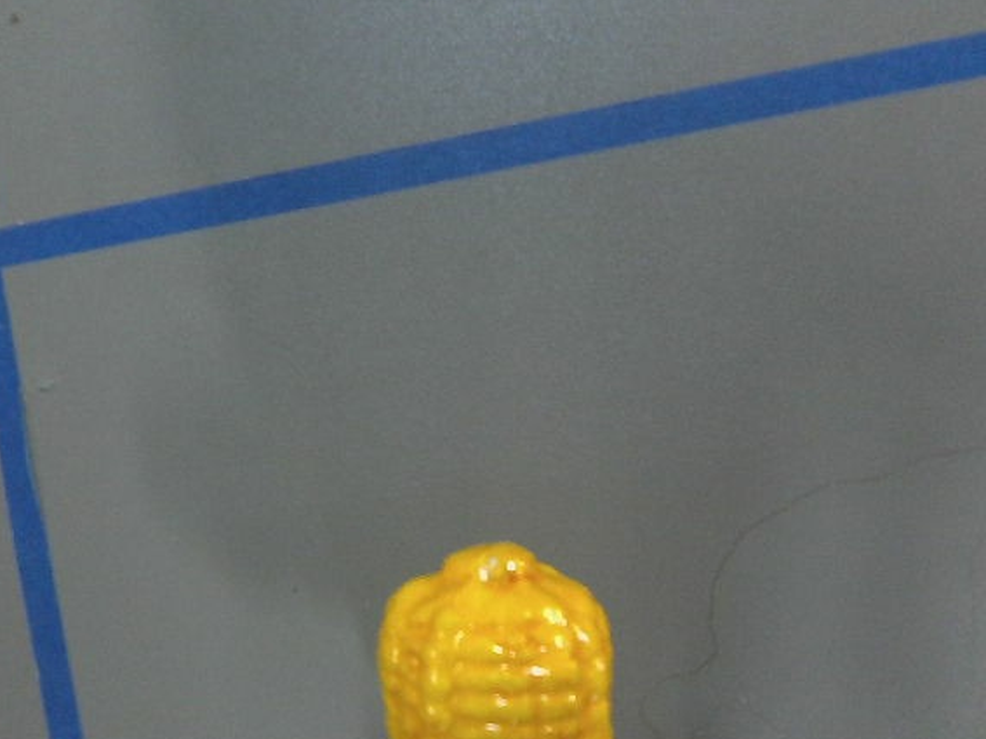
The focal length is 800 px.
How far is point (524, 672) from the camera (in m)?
0.132
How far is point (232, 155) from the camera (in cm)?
20.5
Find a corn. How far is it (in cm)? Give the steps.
Position in the image: (493, 642)
Edges: (383, 681), (611, 681)
Size in pixels = 611 − 383 = 228 px
Actual size ≈ 4.0 cm
Distance = focal length × actual size / size in pixels = 800 × 4.0 / 228 = 14.0 cm
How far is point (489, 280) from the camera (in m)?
0.201
